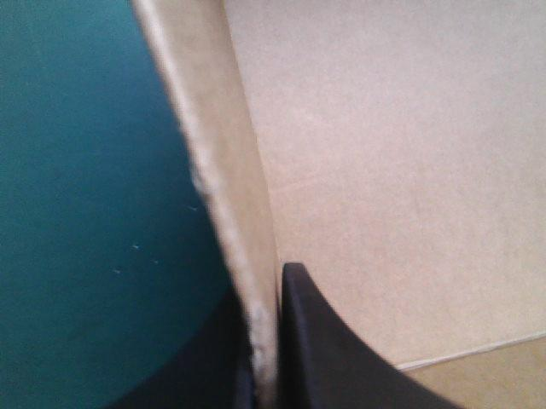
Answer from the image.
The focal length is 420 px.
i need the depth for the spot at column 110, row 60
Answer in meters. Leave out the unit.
0.163
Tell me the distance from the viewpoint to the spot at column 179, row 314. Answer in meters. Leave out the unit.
0.177
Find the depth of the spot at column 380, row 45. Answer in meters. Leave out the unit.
0.167
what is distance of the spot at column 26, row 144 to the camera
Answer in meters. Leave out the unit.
0.165
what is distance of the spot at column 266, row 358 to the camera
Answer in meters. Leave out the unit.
0.082
